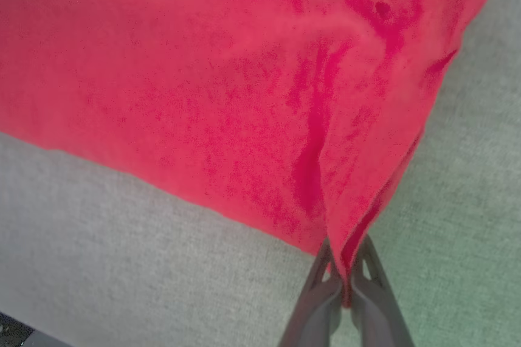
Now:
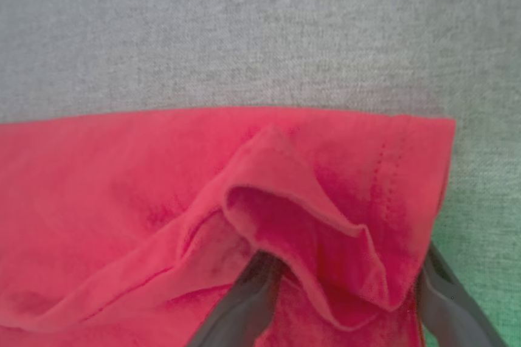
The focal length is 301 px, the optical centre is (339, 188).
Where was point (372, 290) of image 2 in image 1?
[427, 41]
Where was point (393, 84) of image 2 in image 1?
out of view
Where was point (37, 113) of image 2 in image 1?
out of view
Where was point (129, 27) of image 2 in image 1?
out of view
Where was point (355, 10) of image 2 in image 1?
out of view
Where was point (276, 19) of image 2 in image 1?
out of view
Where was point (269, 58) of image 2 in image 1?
out of view
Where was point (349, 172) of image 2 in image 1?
out of view
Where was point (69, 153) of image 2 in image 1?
out of view
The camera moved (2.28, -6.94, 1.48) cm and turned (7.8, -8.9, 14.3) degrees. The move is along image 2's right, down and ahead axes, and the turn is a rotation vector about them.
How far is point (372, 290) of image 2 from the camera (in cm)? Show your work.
Same point in image 1: (427, 41)
Lens distortion: small
Corrected for the turn = (427, 41) rotated by (-7.8, 8.9, -14.3) degrees = (438, 61)
Parallax in y = 61 − 290 = -229 px
Pixels from centre = 61 − 188 = -127 px
Depth = (focal length × move down − pixels from centre × move ahead) / parallax = (301 × (-6.94) − (-127) × 1.48) / (-229) = (-2088.94 − (-187.96)) / (-229) = -1900.98 / (-229) = 8.3 cm
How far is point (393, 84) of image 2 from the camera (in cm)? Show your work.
Same point in image 1: out of view, so can't triangulate
Depth ≈ 9.4 cm
